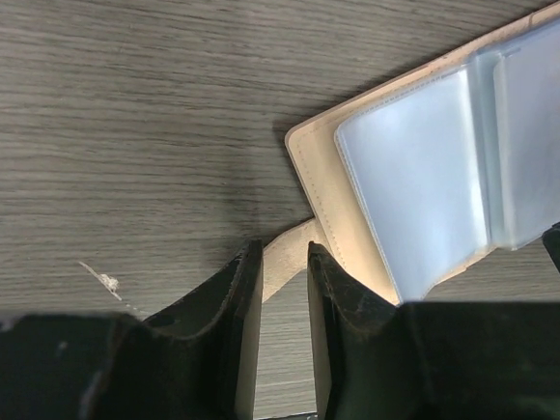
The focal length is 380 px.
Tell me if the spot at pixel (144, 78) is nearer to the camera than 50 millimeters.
Nope.
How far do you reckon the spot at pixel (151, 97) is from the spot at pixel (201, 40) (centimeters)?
Estimated: 2.5 centimeters.
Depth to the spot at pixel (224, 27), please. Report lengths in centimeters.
11.9 centimeters from the camera.
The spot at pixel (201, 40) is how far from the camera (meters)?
I'd say 0.119 meters.
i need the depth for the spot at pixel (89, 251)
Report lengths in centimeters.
Somewhere near 14.5 centimeters.
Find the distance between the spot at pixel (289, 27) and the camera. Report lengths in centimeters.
Around 12.3 centimeters.
